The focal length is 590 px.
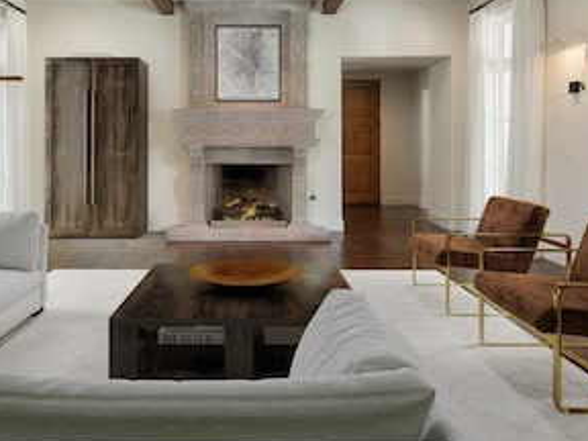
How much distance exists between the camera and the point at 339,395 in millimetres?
1120

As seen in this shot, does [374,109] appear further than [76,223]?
Yes

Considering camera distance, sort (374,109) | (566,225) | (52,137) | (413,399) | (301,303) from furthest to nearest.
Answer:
(374,109) → (52,137) → (566,225) → (301,303) → (413,399)

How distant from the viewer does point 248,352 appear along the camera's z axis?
265 centimetres

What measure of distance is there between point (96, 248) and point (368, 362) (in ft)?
18.9

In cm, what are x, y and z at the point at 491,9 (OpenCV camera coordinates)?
(230, -250, 682)

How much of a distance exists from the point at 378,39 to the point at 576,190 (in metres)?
3.29

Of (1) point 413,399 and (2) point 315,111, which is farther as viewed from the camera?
(2) point 315,111

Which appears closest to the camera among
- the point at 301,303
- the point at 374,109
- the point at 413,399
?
the point at 413,399

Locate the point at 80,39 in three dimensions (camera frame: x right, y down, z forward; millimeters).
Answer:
(-2801, -2372, 7306)

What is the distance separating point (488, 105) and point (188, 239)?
400 centimetres

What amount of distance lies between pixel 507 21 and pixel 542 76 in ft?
4.14

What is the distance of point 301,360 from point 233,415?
64cm

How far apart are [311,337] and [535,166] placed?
4.98 m

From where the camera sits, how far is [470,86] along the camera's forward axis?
7349 mm

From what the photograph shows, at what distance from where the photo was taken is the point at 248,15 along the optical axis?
7340 millimetres

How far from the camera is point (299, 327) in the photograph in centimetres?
271

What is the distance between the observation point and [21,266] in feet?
12.1

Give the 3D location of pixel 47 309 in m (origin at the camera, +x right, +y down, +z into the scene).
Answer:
(-1.70, 0.60, 4.04)

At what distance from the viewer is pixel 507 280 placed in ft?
10.9

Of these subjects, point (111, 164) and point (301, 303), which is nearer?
point (301, 303)

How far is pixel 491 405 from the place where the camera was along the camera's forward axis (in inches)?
110

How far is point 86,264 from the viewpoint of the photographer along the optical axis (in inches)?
221
